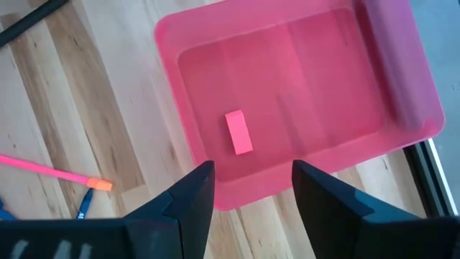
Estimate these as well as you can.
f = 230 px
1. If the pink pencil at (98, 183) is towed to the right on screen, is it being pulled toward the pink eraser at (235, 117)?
yes
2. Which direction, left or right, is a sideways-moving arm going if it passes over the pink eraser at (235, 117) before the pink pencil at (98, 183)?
left
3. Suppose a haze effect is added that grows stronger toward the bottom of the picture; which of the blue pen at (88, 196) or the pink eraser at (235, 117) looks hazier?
the blue pen
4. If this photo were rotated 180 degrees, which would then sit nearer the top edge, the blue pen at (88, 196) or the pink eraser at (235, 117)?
the blue pen
